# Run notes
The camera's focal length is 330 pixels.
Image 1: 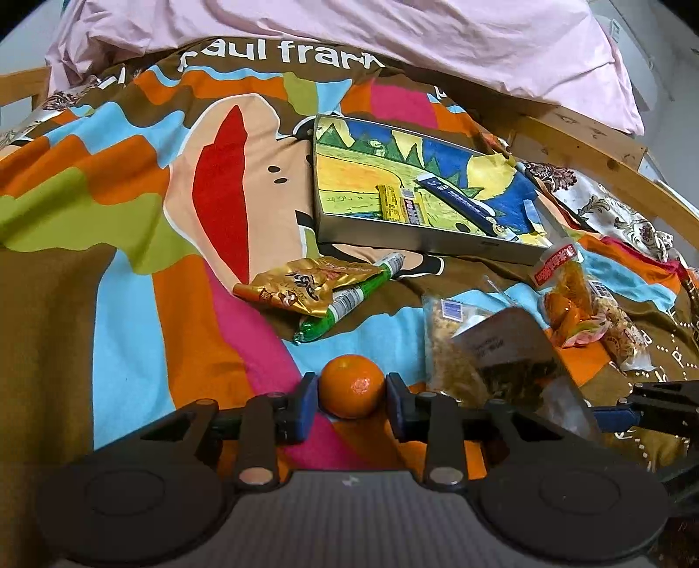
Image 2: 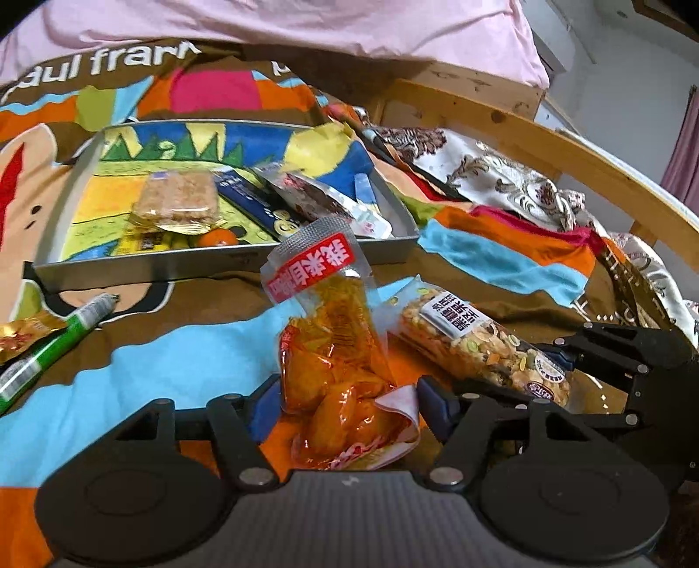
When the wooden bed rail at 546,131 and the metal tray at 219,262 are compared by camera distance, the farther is the wooden bed rail.
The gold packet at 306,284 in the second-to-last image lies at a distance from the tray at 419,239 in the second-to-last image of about 15 cm.
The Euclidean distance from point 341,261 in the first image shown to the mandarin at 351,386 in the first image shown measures 15 cm.
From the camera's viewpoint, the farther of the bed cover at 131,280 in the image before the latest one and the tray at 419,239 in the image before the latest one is the tray.
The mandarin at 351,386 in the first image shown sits 14 cm from the camera.
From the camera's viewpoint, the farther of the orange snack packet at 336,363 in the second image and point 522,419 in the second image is the orange snack packet at 336,363 in the second image.
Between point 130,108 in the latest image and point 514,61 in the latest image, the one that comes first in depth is point 130,108 in the latest image.
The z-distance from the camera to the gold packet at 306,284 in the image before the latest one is 20 cm.
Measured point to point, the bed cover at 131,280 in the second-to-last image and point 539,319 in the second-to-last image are 33 cm apart.
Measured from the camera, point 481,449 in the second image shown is 7 cm away.
